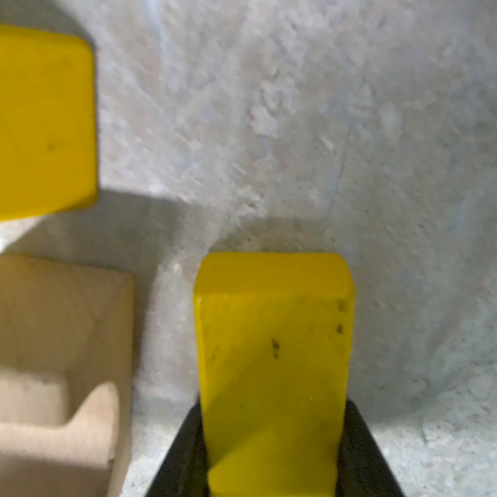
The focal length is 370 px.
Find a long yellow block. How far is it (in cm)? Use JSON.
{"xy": [273, 303], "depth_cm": 6.7}
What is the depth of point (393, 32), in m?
0.06
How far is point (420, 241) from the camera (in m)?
0.08
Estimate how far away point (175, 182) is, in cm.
7.2
